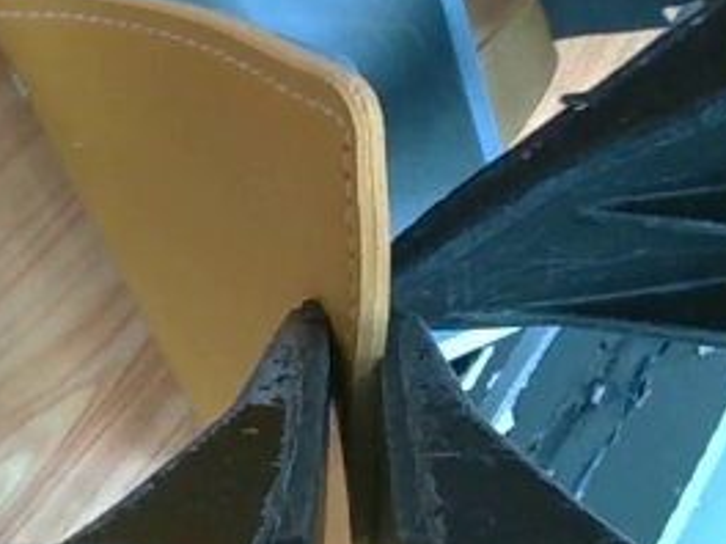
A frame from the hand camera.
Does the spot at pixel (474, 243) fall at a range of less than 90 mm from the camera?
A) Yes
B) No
B)

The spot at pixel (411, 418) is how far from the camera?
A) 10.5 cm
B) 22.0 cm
A)

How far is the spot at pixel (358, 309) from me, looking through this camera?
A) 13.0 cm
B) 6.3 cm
A)

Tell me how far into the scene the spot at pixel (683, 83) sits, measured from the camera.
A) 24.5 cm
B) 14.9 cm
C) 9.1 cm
B)

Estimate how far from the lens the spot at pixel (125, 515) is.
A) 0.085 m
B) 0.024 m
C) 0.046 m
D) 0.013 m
A)

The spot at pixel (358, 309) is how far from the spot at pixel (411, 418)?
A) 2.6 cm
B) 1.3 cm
A)

